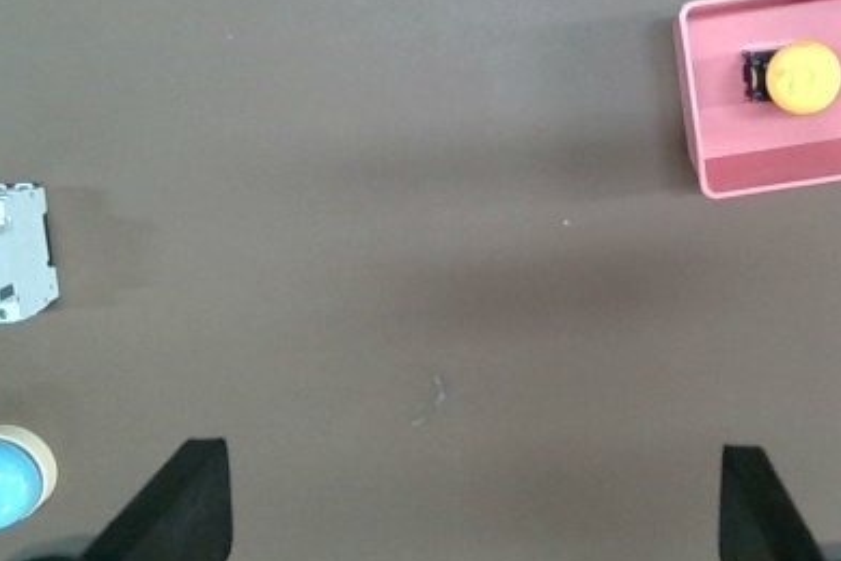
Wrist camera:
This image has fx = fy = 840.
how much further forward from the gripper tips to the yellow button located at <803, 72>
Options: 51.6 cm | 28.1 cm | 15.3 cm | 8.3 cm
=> 28.1 cm
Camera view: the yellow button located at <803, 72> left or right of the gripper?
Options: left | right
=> right
